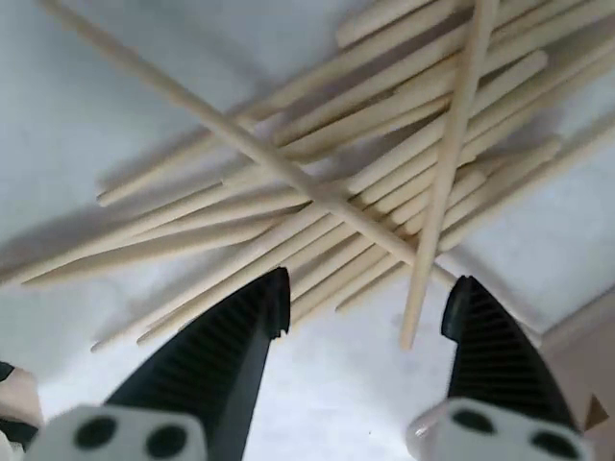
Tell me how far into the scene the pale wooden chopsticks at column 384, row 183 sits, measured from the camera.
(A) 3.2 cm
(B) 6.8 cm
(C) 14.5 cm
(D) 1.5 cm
(C)
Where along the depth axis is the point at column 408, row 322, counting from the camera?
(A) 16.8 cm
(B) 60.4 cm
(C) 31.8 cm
(A)
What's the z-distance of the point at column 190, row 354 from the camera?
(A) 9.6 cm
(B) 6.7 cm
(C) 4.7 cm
(A)
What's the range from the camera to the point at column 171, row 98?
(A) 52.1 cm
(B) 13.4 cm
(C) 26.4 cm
(B)
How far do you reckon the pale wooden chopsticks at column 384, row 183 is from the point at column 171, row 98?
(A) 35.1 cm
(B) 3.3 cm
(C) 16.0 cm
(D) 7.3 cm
(D)
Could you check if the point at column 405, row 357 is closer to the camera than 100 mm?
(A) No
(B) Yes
(A)
